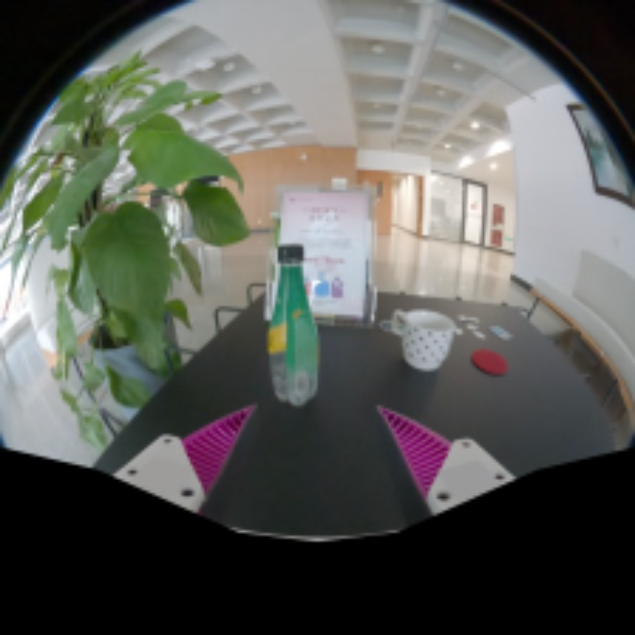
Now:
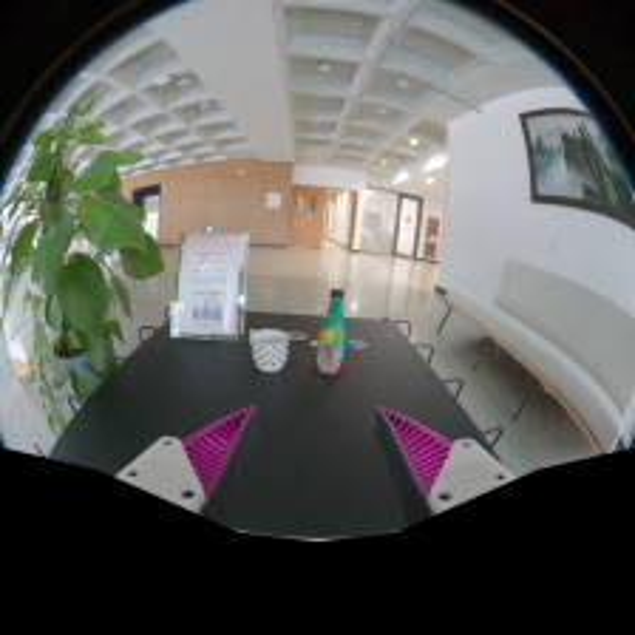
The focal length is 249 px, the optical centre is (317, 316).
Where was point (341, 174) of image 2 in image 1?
[406, 158]
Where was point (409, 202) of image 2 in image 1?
[474, 188]
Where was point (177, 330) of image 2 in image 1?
hidden
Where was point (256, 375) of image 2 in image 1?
[412, 376]
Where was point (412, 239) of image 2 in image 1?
[479, 226]
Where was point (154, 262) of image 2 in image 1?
[235, 225]
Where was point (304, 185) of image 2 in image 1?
[369, 170]
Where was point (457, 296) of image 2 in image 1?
[546, 286]
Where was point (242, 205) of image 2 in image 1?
hidden
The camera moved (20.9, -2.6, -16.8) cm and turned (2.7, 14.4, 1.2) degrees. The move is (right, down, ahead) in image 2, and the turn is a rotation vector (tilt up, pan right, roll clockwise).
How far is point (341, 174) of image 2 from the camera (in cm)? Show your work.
Same point in image 1: (406, 158)
Lens distortion: too large to triangulate
Depth by eye: about 683.5 cm
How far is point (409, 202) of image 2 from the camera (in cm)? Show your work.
Same point in image 1: (474, 188)
Lens distortion: too large to triangulate
Depth by eye: about 689.6 cm
